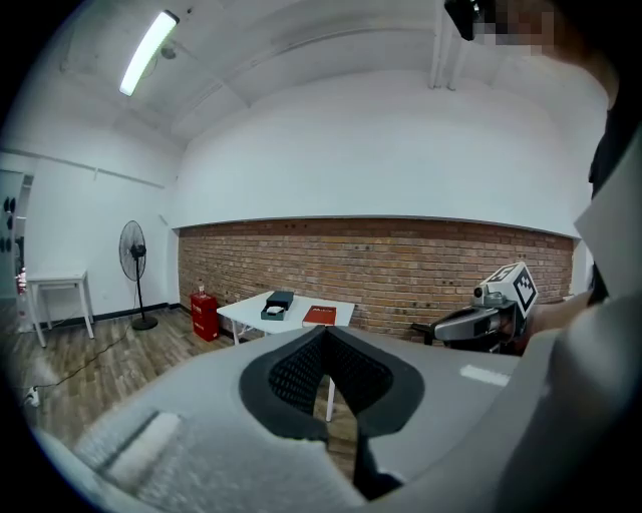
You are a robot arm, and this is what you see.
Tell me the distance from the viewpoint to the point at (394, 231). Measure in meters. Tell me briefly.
Along the camera's viewing axis, the point at (394, 231) is 1.078 m out.

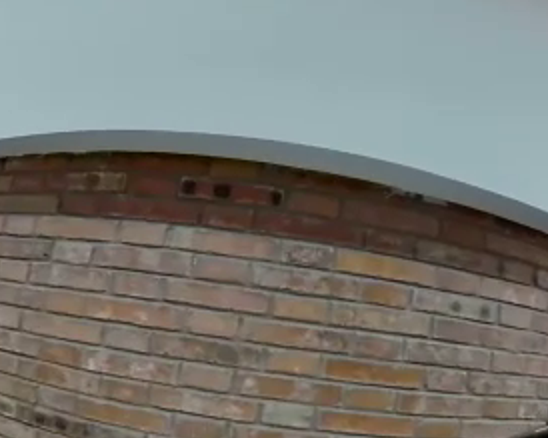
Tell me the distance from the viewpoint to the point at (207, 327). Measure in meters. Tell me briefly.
Along the camera's viewing axis, the point at (207, 327) is 0.590 m out.

